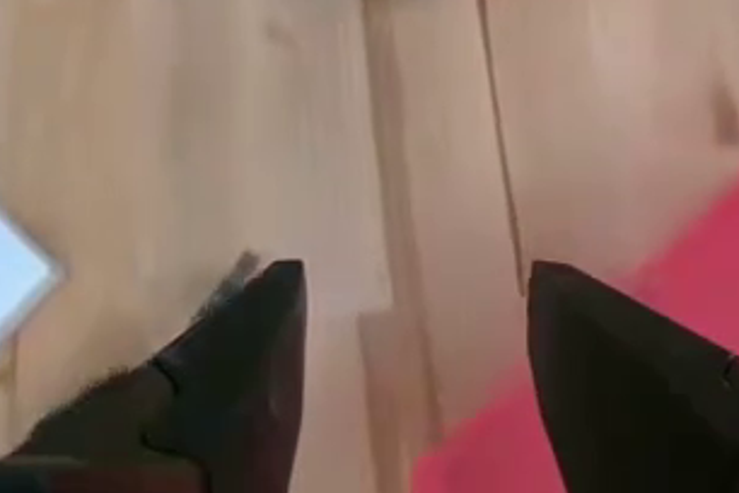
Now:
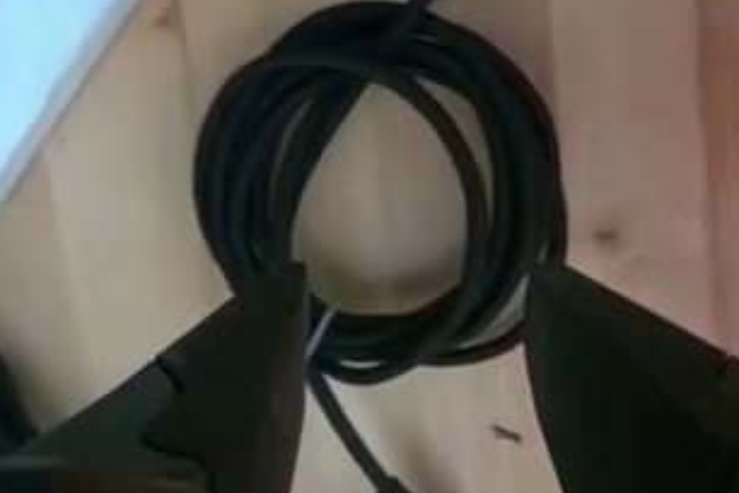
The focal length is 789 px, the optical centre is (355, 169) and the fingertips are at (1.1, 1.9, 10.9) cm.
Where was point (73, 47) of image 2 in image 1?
out of view
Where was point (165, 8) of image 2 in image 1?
[3, 371]
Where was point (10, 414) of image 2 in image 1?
out of view
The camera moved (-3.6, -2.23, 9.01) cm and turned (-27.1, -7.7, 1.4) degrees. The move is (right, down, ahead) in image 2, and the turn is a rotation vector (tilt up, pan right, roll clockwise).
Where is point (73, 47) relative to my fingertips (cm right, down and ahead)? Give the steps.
Match in image 1: out of view, so can't triangulate
Depth by eye: about 18.6 cm
Right of the camera = (x - centre x) * depth / focal length = (73 - 355) * 18.6 / 789 = -6.6 cm
Down from the camera = (y - centre y) * depth / focal length = (47 - 169) * 18.6 / 789 = -2.9 cm
From the fingertips = (right, down, depth) - fingertips = (-6.6, -2.9, 18.6) - (1.1, 1.9, 10.9) = (-7.7, -4.8, 7.7) cm
Between the fingers? no
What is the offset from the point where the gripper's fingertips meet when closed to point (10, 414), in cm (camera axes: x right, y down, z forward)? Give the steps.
Match in image 1: out of view, so can't triangulate
Depth by eye: about 22.2 cm
Right of the camera = (x - centre x) * depth / focal length = (10 - 355) * 22.2 / 789 = -9.7 cm
Down from the camera = (y - centre y) * depth / focal length = (414 - 169) * 22.2 / 789 = 6.9 cm
From the fingertips = (right, down, depth) - fingertips = (-9.7, 6.9, 22.2) - (1.1, 1.9, 10.9) = (-10.8, 5.0, 11.3) cm
Between the fingers? no
